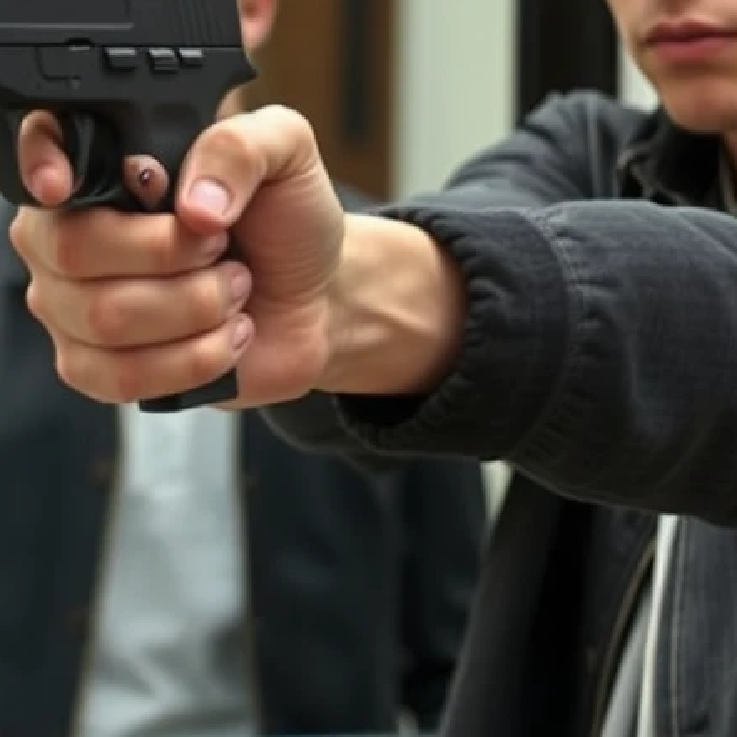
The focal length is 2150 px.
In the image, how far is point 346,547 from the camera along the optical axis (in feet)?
4.71

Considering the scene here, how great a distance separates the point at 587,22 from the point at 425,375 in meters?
0.72

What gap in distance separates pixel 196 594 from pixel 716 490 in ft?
2.40

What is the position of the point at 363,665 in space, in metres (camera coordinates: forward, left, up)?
(1.43, 0.00, -0.20)

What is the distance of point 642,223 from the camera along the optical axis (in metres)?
0.73

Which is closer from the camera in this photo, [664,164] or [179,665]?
[664,164]

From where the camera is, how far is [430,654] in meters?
1.45

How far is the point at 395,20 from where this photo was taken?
1512 mm

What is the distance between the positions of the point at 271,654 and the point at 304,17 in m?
0.44

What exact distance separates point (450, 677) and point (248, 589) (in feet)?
0.48

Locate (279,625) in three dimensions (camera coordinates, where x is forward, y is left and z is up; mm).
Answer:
(1427, 58, -169)

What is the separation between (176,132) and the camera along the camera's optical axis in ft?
2.12

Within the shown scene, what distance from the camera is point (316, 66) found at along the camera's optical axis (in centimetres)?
152

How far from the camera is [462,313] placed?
70 cm

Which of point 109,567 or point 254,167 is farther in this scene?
point 109,567

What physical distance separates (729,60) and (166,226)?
0.45 metres

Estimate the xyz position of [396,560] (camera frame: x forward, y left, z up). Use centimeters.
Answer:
(145, -2, -13)

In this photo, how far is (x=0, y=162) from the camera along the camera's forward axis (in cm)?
64

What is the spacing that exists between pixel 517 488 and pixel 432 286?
415mm

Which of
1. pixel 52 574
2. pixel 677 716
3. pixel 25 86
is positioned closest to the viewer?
pixel 25 86

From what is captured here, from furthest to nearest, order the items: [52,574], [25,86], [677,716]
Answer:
1. [52,574]
2. [677,716]
3. [25,86]

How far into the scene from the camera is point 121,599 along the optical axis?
4.67 ft

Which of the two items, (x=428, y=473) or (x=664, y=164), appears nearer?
(x=664, y=164)
